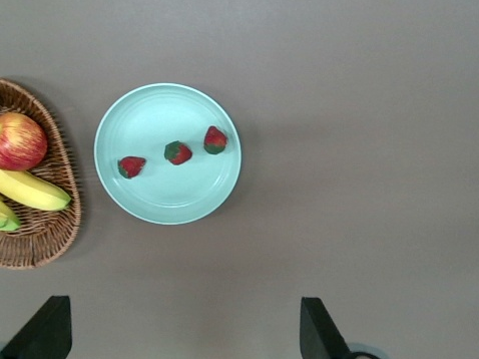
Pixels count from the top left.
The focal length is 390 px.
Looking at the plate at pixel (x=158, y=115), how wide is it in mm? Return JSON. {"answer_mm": 200}
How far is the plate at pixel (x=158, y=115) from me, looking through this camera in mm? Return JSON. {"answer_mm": 531}
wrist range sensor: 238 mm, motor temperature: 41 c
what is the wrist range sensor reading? the wrist range sensor reads 238 mm.
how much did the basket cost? i can't tell what the basket cost from a photo.
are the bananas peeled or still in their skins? they're still in their skins.
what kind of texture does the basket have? it has a woven, wicker-like texture.
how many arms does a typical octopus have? a typical octopus has eight arms.
